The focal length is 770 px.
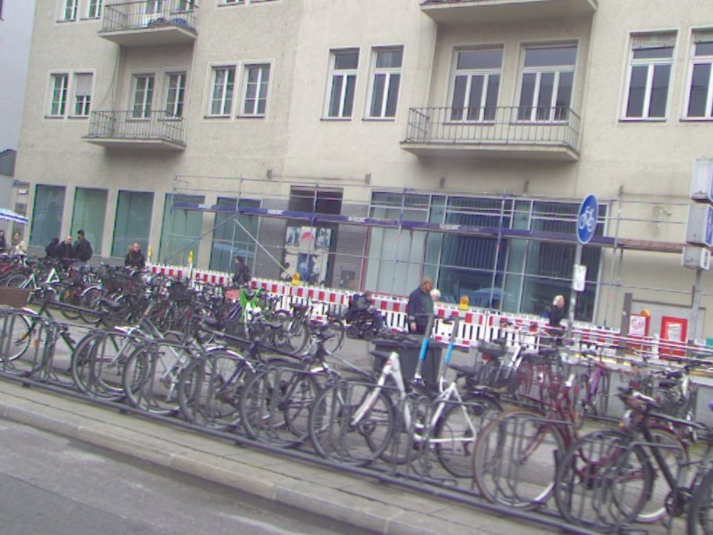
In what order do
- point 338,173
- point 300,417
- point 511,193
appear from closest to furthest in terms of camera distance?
point 300,417, point 511,193, point 338,173

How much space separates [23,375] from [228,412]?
7.61ft

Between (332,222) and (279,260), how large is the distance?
2.63 m

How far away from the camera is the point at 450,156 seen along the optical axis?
22.4 m

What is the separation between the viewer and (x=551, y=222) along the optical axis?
20290 millimetres

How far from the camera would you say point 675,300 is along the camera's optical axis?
18.6 m

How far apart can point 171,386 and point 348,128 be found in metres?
17.9

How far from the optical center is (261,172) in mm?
26437

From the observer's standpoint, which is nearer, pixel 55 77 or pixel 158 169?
pixel 158 169

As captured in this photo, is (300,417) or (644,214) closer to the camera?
(300,417)

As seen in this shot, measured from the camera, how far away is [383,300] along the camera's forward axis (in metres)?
21.5

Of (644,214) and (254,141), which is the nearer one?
(644,214)

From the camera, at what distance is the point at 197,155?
28.2m

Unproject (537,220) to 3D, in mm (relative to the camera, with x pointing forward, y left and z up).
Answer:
(20847, -4959, 1216)

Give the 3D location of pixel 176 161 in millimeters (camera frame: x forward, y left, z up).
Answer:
(28780, 6561, 3717)

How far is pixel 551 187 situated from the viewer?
2065 centimetres

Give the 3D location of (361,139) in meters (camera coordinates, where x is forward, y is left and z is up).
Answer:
(24.29, -0.18, 3.84)

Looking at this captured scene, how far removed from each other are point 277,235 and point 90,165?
1015 centimetres

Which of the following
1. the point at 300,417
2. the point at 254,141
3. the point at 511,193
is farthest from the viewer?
the point at 254,141

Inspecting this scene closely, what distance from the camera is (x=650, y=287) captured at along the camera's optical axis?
62.1 ft

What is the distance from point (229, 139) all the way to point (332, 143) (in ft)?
14.6

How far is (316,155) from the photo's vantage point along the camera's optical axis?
25217 millimetres

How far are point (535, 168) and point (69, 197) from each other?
19.9 m
